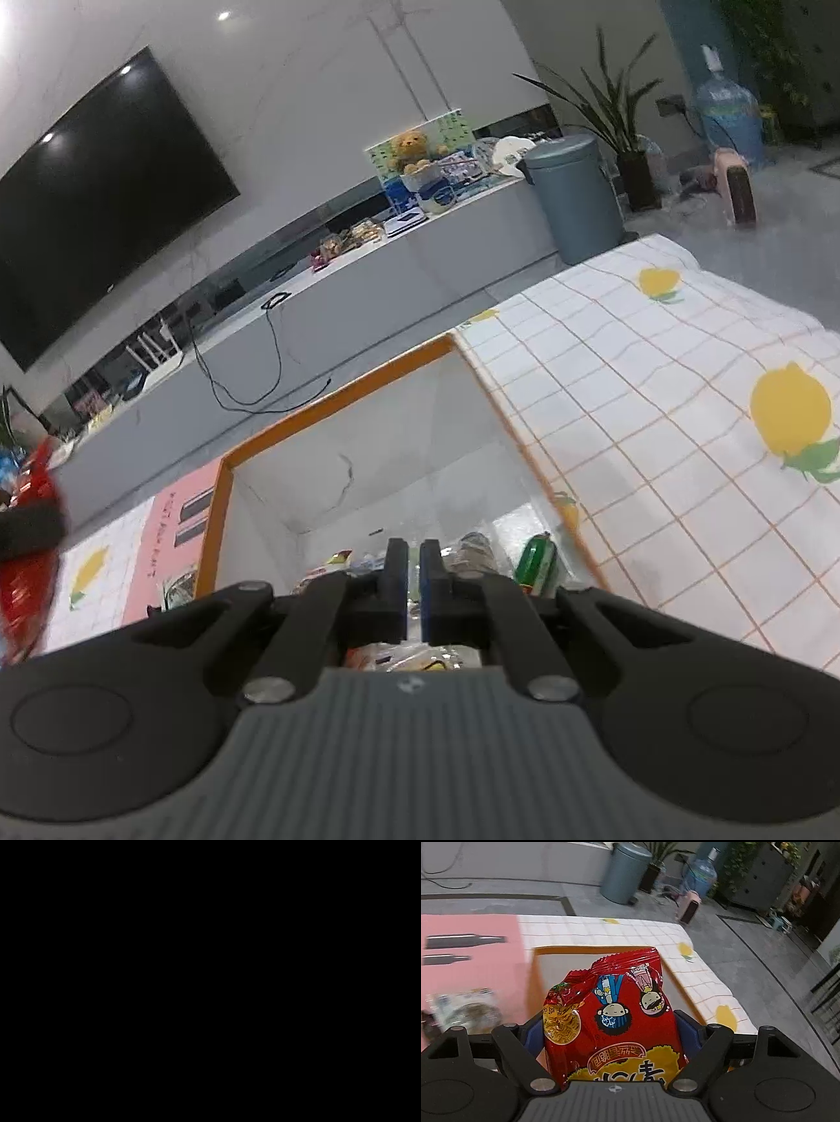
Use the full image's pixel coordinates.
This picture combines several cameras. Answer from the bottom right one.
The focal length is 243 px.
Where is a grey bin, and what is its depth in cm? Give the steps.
Pixel: (625, 872)
Endpoints: (607, 865), (641, 880)
Size in the image = sqrt((641 - 607)^2 + (880 - 865)^2) = 37 px
Real size: about 24.5 cm
Distance from the camera = focal length * real size / size in the image = 243 * 24.5 / 37 = 160.9 cm
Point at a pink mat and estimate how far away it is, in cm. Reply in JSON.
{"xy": [450, 967], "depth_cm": 35.1}
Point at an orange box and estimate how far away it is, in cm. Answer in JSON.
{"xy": [581, 950], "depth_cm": 34.4}
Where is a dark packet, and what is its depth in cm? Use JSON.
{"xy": [427, 1026], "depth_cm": 23.7}
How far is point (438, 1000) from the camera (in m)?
0.265
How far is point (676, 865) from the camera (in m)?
2.190
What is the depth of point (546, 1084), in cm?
5.9
